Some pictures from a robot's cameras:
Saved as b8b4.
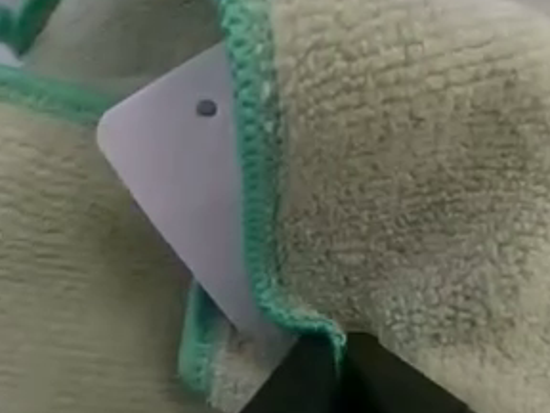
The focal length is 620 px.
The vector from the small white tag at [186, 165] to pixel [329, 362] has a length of four centimetres.
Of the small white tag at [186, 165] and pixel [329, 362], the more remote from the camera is the small white tag at [186, 165].
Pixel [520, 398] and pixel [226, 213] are six centimetres apart.
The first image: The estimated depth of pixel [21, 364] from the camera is twelve centimetres.
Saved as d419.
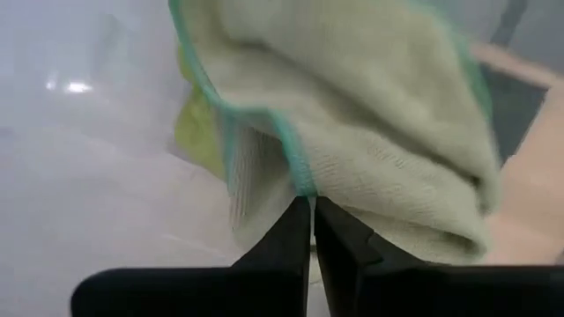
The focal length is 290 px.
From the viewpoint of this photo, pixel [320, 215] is nine centimetres away.
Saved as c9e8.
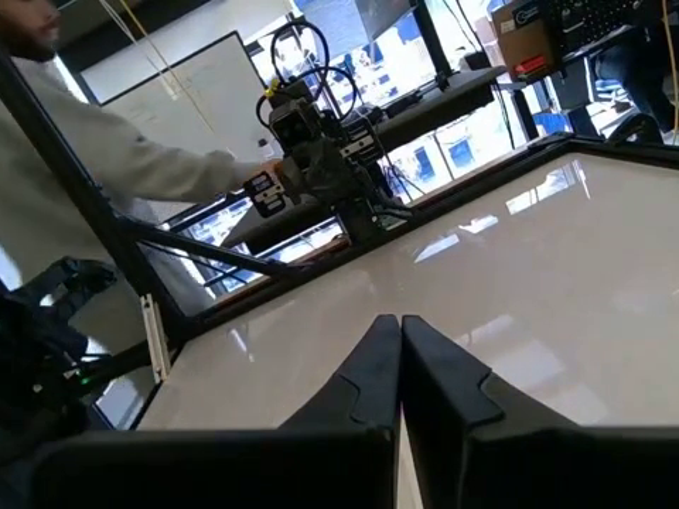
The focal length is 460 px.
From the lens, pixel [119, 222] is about seventy-one centimetres away.
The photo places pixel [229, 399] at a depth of fifty-three centimetres.
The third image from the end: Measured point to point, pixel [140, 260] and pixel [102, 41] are five centimetres apart.
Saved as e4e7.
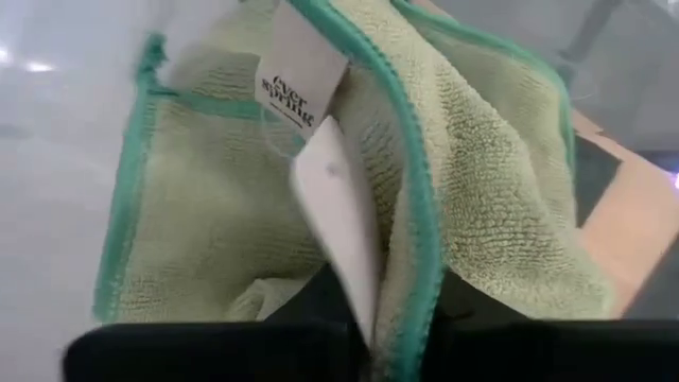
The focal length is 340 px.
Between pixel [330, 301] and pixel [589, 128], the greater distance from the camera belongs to pixel [589, 128].
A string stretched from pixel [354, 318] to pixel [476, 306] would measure two centimetres.
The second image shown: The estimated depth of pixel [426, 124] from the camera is sixteen centimetres.
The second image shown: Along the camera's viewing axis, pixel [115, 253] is twenty-eight centimetres out.
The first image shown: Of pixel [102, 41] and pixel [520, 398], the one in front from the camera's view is pixel [520, 398].
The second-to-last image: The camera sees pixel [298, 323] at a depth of sixty-three centimetres.
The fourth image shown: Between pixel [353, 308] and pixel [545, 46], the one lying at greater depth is pixel [545, 46].
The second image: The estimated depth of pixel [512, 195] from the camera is thirty-one centimetres.
